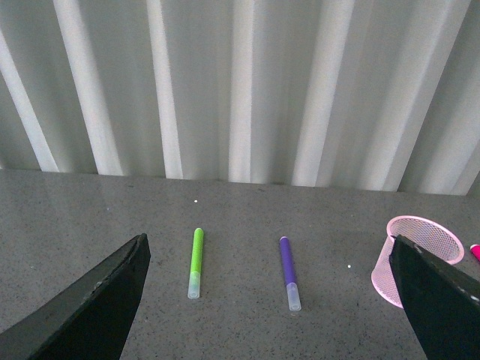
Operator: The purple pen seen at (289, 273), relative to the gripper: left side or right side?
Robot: right
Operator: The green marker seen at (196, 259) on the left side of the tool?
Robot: Yes.
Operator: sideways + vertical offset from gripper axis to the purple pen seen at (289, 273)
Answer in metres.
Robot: 0.065 to the right, 0.269 down
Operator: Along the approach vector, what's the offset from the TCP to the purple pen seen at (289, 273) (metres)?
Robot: 0.243
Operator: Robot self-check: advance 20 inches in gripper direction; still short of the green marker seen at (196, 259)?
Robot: No.
